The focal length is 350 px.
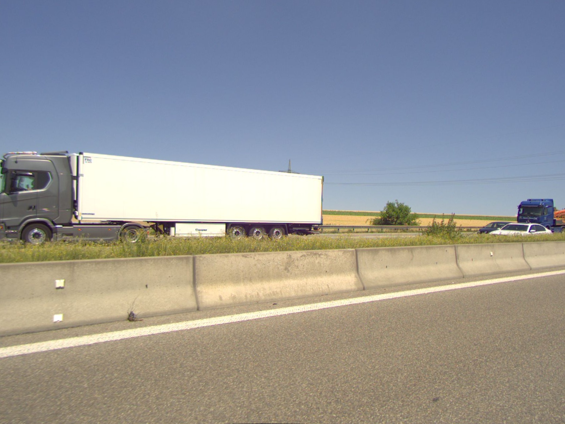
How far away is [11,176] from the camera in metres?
14.0

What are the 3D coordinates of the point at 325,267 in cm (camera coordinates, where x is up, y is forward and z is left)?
(-105, 687, -84)

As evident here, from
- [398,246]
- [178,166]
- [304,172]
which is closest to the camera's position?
[398,246]

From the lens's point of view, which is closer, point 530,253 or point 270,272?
point 270,272

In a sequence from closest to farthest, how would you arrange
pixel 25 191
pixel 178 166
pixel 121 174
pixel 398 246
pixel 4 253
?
pixel 4 253
pixel 398 246
pixel 25 191
pixel 121 174
pixel 178 166

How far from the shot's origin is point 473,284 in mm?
7839

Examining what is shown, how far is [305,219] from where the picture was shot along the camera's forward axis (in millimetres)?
21457

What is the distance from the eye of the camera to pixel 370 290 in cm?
702

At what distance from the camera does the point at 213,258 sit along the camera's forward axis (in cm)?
564

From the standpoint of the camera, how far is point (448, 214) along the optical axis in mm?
14083

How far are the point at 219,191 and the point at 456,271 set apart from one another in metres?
12.5

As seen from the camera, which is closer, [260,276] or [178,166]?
[260,276]

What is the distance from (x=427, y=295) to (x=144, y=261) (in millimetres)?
5133

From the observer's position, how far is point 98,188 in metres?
15.3

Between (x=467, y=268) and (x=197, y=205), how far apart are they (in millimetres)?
12655

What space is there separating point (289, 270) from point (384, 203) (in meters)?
47.0

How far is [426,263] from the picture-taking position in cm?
861

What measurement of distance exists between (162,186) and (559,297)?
15.2 meters

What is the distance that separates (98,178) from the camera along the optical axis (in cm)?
1530

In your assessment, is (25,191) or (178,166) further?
(178,166)

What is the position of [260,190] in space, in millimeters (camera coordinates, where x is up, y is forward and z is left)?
(1149, 19784, 1243)

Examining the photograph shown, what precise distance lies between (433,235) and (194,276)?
26.6 feet

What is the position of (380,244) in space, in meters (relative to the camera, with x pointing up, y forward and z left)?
(-0.72, 8.14, -2.27)
